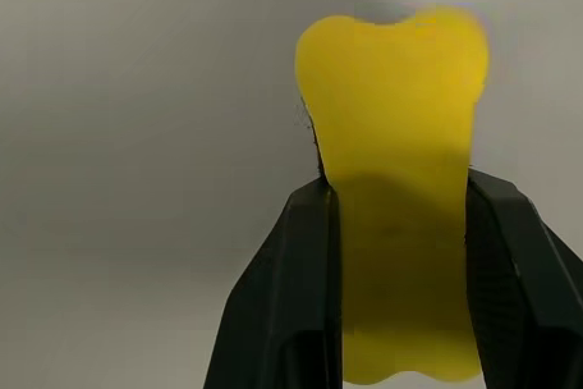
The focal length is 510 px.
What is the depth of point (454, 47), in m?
0.09
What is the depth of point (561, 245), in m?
0.07
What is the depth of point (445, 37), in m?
0.09
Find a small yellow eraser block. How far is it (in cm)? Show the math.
Location: (396, 186)
Opposite edges: (390, 23), (400, 371)
Size in the image = √((400 - 390)² + (371 - 23)²) = 348 px
Physical size ≈ 6.0 cm
Depth = focal length × physical size / size in the image = 510 × 6.0 / 348 = 8.8 cm
